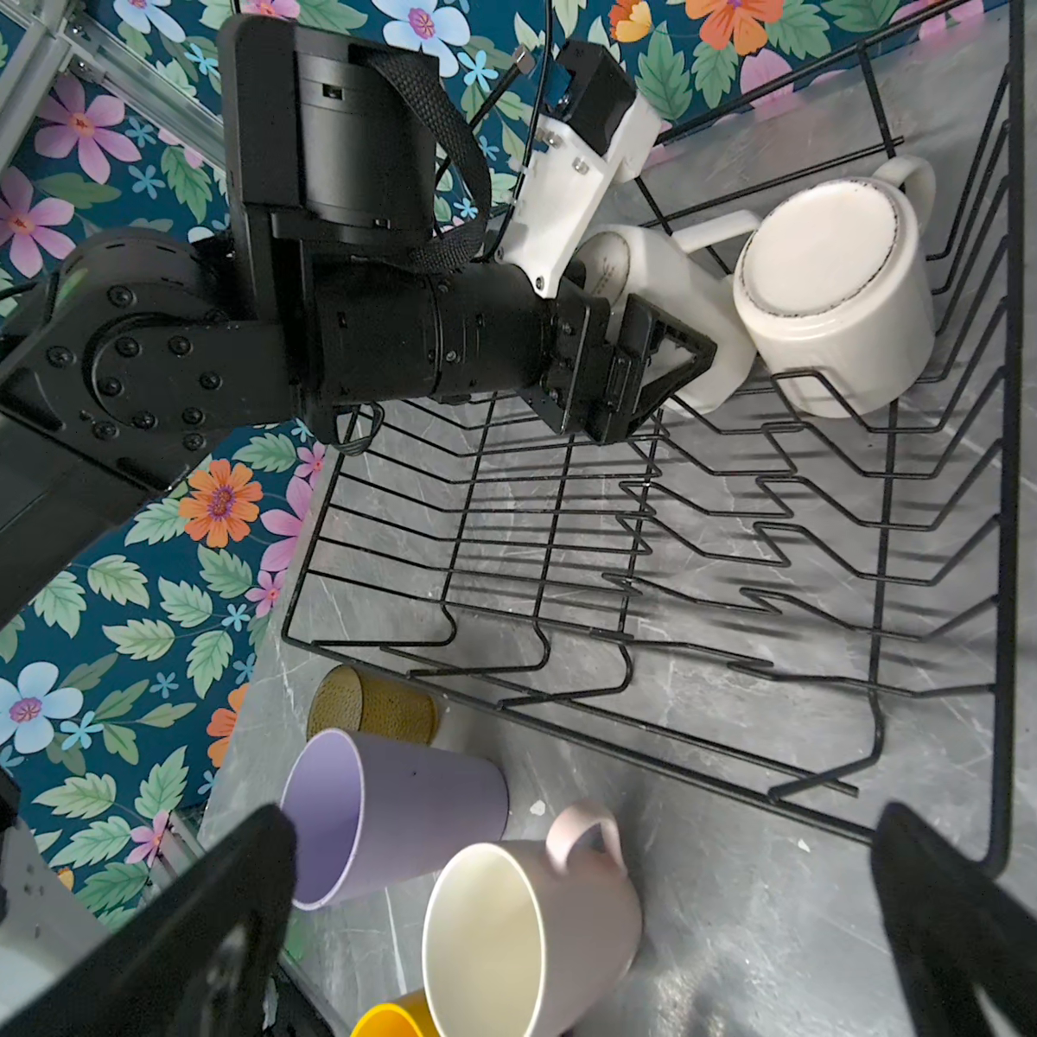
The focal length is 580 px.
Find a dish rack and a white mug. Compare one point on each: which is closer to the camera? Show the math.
Dish rack: pixel (724, 595), depth ≈ 36.0 cm
White mug: pixel (512, 941), depth ≈ 32.3 cm
Compare the depths: 32.3 < 36.0
Closer: white mug
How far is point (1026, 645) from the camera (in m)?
0.265
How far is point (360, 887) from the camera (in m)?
0.323
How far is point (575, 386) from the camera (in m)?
0.264
